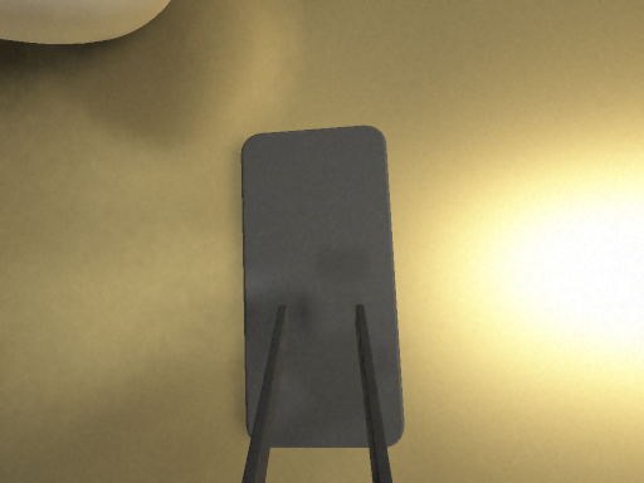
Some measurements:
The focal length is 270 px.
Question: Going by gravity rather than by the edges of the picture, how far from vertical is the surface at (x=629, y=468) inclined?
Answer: approximately 90 degrees

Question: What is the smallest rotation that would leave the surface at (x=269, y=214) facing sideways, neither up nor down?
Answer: approximately 90 degrees

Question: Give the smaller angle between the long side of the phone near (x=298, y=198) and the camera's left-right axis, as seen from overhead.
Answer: approximately 88 degrees

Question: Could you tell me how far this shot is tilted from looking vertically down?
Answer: approximately 6 degrees

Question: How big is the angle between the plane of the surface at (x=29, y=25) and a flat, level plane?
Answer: approximately 65 degrees

